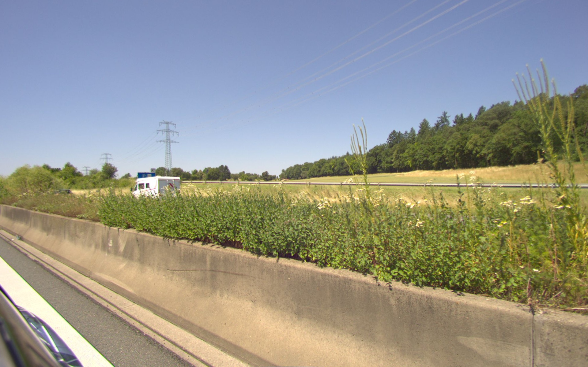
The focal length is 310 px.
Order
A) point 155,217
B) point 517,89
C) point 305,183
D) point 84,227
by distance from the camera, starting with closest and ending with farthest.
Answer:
point 517,89 → point 155,217 → point 84,227 → point 305,183

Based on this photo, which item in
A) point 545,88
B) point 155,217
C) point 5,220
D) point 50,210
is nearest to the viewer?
point 545,88

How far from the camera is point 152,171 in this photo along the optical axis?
49.9 metres

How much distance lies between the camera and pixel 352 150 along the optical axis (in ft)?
10.2

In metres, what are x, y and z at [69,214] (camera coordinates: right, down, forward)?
(-4.95, 0.70, 6.87)

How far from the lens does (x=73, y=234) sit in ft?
20.9

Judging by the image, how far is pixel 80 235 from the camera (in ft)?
19.7

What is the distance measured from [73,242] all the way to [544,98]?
7.60 m

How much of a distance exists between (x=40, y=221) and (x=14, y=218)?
12.9 feet

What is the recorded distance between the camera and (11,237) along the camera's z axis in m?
9.82

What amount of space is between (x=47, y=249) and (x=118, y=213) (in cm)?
325

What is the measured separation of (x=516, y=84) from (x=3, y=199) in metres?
18.2

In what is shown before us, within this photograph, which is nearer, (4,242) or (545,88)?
(545,88)

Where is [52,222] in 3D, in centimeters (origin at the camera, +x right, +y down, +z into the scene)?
(-580, 95, 748)

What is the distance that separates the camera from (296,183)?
1350 inches

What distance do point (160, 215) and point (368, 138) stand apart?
9.32 feet

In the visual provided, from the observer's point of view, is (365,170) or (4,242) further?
(4,242)

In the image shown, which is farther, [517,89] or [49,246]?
[49,246]

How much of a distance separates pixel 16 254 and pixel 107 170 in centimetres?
6932

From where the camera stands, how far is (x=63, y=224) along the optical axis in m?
6.78

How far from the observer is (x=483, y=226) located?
269 cm

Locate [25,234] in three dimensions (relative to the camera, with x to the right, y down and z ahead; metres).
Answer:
(-7.73, 1.49, 8.94)

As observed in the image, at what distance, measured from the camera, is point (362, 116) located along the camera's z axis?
3.03 m
